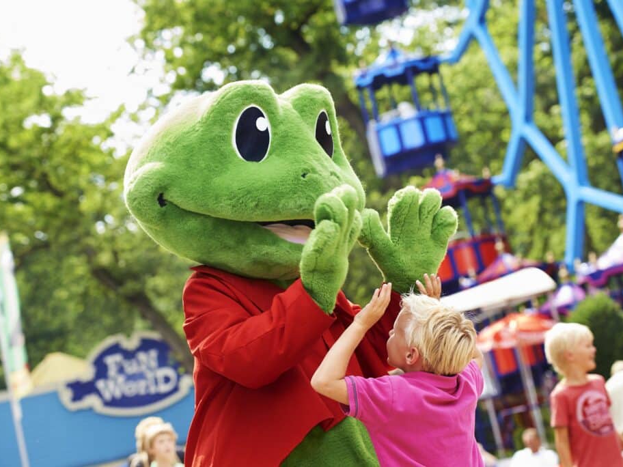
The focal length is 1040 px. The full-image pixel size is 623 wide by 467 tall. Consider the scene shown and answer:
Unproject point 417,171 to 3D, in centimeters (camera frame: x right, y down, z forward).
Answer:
(192, -113, 1882)

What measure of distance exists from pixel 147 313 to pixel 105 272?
117 cm

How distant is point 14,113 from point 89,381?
17.9 ft

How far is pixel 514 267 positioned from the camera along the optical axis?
1381 centimetres

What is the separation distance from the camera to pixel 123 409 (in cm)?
2078

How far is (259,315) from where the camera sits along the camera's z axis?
9.25ft

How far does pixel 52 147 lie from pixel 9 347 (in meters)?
7.08

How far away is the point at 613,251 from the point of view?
13955mm

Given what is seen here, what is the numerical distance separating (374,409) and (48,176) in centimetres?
1873

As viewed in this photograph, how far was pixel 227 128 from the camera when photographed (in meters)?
3.04

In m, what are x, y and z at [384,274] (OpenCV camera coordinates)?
(0.23, 0.13, 3.29)

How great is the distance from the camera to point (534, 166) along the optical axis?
81.3 ft

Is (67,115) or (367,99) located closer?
(67,115)

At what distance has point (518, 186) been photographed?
2510 cm

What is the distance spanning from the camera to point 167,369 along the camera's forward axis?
2061 cm

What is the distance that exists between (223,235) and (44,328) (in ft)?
122

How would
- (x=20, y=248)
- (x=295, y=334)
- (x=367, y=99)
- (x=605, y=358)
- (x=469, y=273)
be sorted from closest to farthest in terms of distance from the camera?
1. (x=295, y=334)
2. (x=605, y=358)
3. (x=469, y=273)
4. (x=20, y=248)
5. (x=367, y=99)

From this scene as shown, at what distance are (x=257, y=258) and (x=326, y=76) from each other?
18.7 m

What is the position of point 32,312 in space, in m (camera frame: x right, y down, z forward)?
(-9.22, 2.61, 34.48)

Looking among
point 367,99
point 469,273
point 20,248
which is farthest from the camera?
point 367,99

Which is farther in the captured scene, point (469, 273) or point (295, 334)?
point (469, 273)

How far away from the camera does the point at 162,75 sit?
22.3 meters

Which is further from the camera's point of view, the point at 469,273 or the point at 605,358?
the point at 469,273
